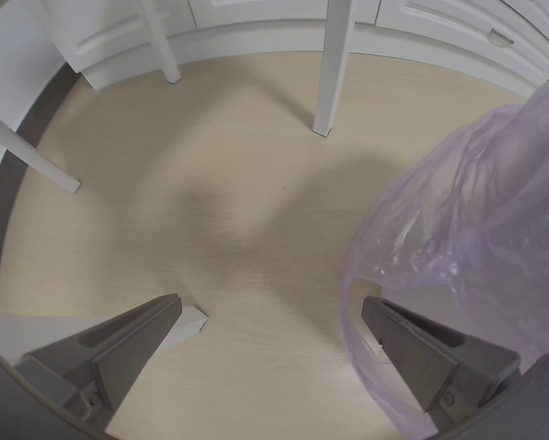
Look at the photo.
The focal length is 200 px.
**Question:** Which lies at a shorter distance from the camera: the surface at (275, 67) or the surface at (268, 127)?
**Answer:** The closer one is the surface at (268, 127).

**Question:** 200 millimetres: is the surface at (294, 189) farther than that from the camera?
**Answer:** Yes

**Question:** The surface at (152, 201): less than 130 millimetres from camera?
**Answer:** No

